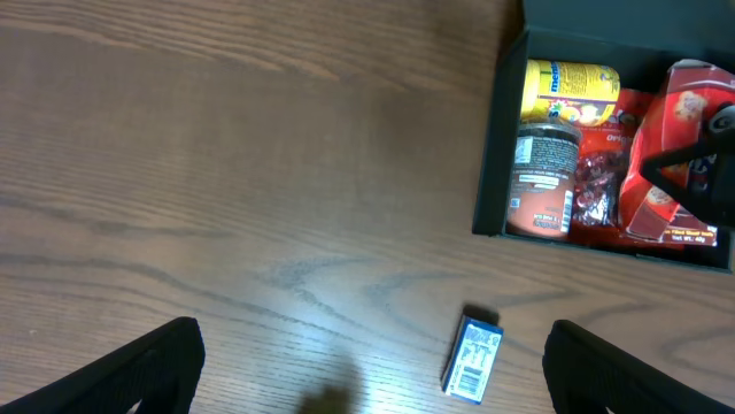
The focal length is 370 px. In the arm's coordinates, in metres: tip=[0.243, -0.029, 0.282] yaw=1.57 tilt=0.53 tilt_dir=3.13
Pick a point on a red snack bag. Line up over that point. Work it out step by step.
Red snack bag: at (697, 90)
Where the gripper would land: (365, 259)
Error right in the picture ~ 0.265 m
Error up in the picture ~ 0.145 m
Picture right, in the arm's axes = (cos(yaw), sin(yaw)) = (cos(1.57), sin(1.57)) = (0.001, 1.000)
Picture up, in the arm's axes = (-sin(yaw), cos(yaw)) = (-1.000, 0.001)
Move = error right * picture right + error up * picture up = 0.265 * (0.001, 1.000) + 0.145 * (-1.000, 0.001) = (-0.145, 0.265) m
Goal = tip + move = (0.243, -0.029) + (-0.145, 0.265) = (0.098, 0.236) m
Distance to move = sqrt((-0.145)**2 + 0.265**2) = 0.302 m
Lined up to begin with (within 0.02 m)? 0.302 >= 0.02, so no
